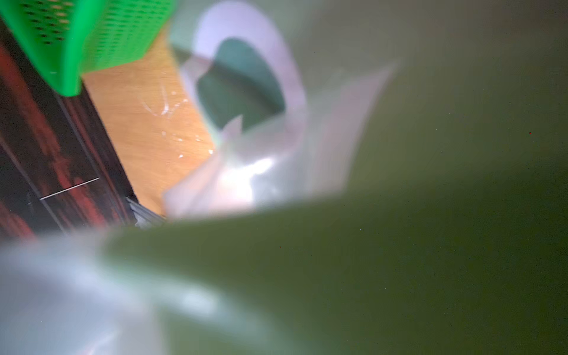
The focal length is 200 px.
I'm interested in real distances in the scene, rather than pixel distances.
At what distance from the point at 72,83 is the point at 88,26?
0.316 feet

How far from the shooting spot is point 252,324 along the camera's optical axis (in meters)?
0.118

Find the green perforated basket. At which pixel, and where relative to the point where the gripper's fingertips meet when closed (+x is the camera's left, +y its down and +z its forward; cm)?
(92, 30), offset (14.5, -15.0, 5.1)

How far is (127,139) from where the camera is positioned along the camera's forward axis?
43.6 centimetres

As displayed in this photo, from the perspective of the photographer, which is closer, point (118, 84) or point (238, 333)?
point (238, 333)

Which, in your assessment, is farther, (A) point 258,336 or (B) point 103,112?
(B) point 103,112

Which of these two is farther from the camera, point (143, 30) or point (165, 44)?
point (165, 44)

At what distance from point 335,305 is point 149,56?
0.342m

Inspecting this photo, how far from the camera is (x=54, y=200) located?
49.9 centimetres

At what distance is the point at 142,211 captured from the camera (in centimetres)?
58.6

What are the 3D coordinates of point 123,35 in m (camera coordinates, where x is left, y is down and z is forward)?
(0.159, -0.126, 0.192)

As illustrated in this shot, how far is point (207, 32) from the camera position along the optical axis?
18.0 cm

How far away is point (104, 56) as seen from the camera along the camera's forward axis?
0.201 m

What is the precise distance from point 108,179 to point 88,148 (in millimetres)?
92

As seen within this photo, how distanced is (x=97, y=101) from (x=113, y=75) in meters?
0.156

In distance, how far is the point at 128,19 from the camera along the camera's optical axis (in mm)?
175

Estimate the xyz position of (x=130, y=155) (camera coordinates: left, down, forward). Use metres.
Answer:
(0.369, -0.045, 0.465)

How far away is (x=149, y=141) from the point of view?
37.2cm
